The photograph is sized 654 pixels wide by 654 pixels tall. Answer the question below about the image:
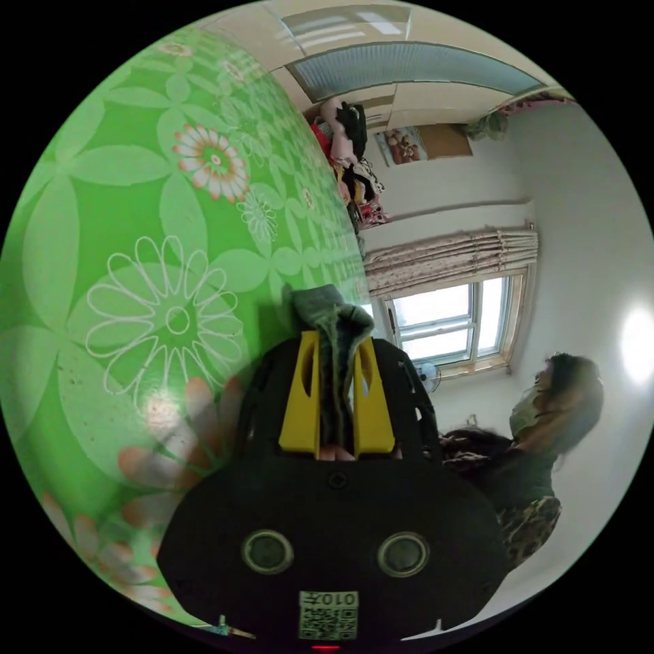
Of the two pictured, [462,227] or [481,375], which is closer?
[462,227]

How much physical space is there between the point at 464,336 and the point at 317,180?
3.289m

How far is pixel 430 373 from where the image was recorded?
7.991 feet

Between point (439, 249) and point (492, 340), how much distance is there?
2130 mm

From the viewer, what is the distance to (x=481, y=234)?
1.577 metres

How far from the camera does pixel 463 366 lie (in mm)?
2839

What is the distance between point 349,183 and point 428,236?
3.511 ft

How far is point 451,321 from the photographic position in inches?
107.18

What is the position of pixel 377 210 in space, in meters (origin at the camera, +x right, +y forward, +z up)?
(0.553, 1.920, 1.414)

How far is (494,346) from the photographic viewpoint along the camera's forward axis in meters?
2.673

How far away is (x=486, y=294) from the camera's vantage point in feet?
7.473

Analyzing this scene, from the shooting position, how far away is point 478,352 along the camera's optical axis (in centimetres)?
278.4

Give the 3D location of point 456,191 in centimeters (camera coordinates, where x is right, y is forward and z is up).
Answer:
(146.1, 155.1, 163.6)

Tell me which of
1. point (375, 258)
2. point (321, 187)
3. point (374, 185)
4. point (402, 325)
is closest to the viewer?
point (321, 187)

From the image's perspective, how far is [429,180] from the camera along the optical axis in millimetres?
1589

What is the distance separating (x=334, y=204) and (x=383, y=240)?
1.648 meters

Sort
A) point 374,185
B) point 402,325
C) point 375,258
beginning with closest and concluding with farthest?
point 374,185 < point 375,258 < point 402,325

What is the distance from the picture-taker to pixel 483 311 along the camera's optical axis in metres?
2.429

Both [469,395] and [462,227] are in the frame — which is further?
[469,395]

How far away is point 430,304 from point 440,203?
1.467m

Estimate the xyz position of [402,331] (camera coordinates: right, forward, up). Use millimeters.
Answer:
(1204, 3006, 33)

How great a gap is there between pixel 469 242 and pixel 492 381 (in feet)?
7.600

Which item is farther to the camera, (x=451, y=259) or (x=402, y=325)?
(x=402, y=325)
